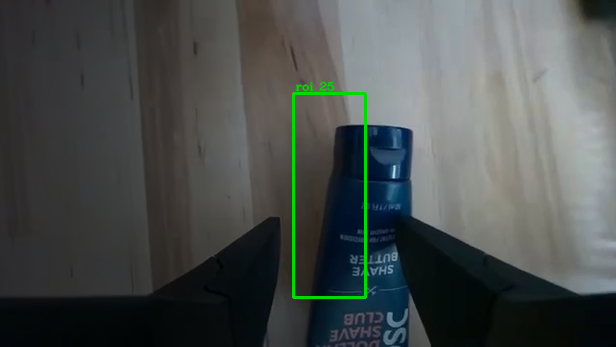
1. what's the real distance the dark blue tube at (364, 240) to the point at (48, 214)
4.9 inches
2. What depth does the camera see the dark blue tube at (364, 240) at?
4.2 inches
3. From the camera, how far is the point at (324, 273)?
4.4 inches
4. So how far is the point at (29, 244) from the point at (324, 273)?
4.6 inches
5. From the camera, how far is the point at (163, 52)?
5.0 inches
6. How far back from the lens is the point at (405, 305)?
4.4 inches
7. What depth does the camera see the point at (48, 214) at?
4.9 inches
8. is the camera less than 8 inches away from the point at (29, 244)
yes
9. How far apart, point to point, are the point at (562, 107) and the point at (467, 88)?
1.6 inches
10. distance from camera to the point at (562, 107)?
5.1 inches
